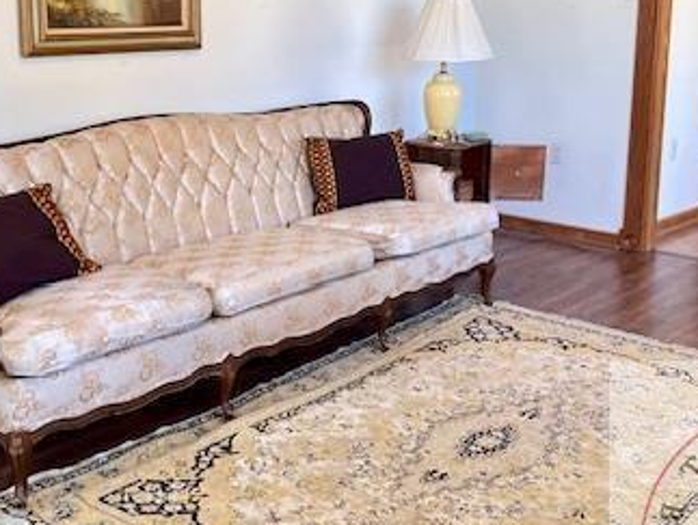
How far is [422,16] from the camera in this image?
193 inches

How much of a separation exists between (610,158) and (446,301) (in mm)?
1580

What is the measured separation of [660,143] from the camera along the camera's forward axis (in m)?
5.52

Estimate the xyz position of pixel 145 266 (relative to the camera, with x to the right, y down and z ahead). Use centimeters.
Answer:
(-70, 1, 348)

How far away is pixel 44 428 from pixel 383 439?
3.37 feet

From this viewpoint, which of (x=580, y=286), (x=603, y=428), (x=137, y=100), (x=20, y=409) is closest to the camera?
(x=20, y=409)

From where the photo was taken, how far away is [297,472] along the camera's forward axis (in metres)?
2.99

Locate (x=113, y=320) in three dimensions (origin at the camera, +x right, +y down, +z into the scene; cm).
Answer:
(-67, 17, 290)

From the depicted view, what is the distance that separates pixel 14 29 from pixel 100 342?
55.6 inches

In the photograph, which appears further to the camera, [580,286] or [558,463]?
[580,286]

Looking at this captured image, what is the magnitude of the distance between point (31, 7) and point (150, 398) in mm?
1543

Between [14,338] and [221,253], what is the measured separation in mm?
1026

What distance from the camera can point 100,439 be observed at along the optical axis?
3.20 meters

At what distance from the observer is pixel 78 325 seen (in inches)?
111

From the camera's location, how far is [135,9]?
3.99m

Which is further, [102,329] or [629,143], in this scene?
[629,143]

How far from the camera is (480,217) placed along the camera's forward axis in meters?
4.37

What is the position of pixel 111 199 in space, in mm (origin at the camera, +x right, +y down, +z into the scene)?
(-859, -227, 3638)

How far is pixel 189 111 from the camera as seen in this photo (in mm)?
4334

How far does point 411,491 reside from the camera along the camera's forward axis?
2893mm

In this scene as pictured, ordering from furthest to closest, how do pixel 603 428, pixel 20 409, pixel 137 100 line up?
pixel 137 100
pixel 603 428
pixel 20 409

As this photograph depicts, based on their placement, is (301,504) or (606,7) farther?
(606,7)

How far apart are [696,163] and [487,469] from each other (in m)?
3.73
